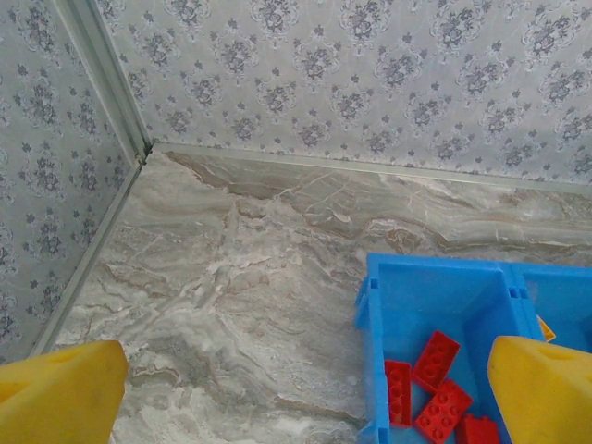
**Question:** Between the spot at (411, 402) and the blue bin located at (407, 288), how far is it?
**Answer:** 12.1 cm

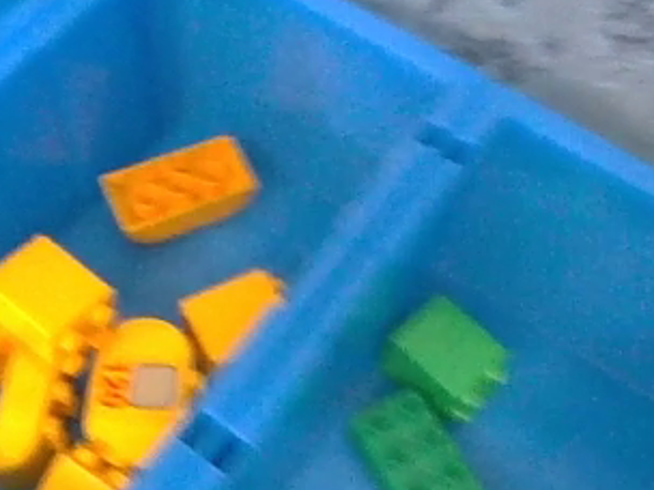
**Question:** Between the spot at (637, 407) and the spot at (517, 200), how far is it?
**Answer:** 11.4 cm

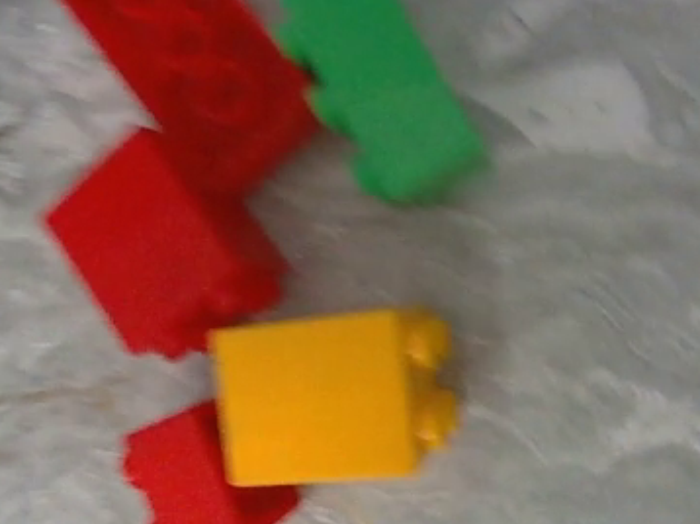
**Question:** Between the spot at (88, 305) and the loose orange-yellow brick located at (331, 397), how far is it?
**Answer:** 8.4 cm

